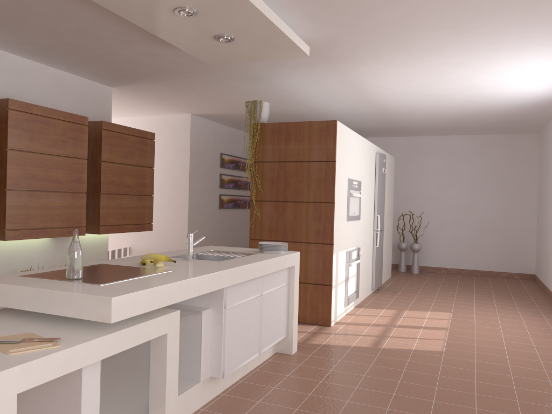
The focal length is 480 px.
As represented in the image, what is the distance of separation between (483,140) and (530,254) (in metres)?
2.12

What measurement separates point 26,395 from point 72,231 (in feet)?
9.52

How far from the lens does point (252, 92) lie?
18.8 ft

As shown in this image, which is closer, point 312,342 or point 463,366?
point 463,366

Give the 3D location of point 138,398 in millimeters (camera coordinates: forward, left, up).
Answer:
(2214, 638, -888)

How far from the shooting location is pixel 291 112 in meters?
6.93

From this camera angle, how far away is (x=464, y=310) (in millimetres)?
5525

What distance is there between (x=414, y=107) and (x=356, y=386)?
13.9 feet

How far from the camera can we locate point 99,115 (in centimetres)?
550

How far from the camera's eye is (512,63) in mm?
4310

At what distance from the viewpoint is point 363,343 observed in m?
4.09

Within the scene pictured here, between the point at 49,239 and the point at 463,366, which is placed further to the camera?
the point at 49,239

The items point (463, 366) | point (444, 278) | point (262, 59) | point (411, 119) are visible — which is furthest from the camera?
point (444, 278)

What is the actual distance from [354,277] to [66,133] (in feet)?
11.1

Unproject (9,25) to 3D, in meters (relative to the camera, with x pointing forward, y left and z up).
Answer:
(3.70, 2.06, 1.40)

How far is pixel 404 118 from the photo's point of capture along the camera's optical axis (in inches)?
281

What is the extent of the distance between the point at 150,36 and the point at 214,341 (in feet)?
8.18

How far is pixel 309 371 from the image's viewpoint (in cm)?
337

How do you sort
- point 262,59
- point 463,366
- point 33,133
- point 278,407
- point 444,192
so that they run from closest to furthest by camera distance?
point 278,407, point 463,366, point 262,59, point 33,133, point 444,192

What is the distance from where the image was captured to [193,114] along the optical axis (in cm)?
728

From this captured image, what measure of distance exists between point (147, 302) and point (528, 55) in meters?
3.78

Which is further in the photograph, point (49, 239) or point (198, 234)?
point (198, 234)

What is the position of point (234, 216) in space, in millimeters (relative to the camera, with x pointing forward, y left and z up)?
(8660, 757, -171)
